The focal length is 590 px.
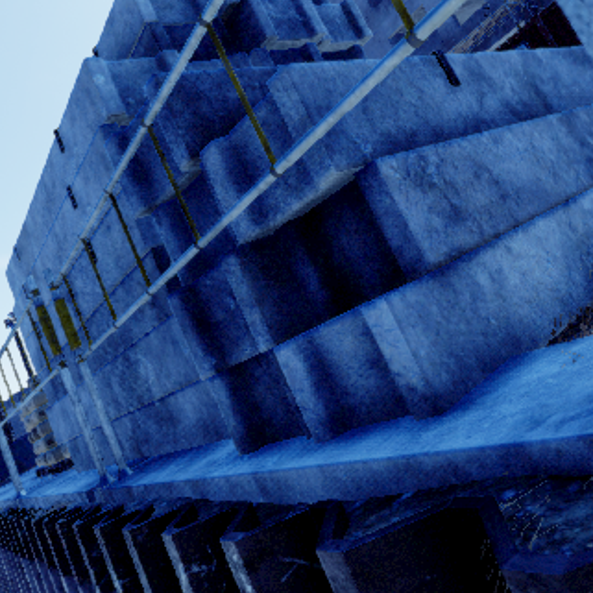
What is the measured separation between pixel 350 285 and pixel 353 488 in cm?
68

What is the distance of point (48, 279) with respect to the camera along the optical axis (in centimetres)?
400

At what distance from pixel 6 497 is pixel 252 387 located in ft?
25.1

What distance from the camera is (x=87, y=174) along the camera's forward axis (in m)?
3.65

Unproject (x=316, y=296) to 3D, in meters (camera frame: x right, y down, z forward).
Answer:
(0.07, -0.01, 2.14)

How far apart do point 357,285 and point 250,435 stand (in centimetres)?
83

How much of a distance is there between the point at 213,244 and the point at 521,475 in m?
1.62

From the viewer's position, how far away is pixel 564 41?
15205 mm

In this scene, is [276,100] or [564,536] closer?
[564,536]

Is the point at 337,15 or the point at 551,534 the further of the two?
the point at 337,15

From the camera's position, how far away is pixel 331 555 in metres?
1.25

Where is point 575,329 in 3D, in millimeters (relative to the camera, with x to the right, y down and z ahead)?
(965, 104, 2054)

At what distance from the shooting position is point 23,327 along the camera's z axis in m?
6.53

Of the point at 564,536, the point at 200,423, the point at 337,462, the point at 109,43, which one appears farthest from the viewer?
the point at 109,43

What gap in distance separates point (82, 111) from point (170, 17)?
1032 mm

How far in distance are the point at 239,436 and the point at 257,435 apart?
0.26ft

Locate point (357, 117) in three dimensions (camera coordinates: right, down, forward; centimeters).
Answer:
(20, -58, 183)

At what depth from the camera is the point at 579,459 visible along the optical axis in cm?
106

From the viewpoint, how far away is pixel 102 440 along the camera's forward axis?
209 inches

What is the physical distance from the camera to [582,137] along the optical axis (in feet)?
8.75

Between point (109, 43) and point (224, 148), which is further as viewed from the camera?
point (109, 43)

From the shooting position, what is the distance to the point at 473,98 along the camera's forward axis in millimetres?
2297

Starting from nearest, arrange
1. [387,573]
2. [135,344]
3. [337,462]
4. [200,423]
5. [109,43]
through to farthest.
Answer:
1. [387,573]
2. [337,462]
3. [200,423]
4. [135,344]
5. [109,43]
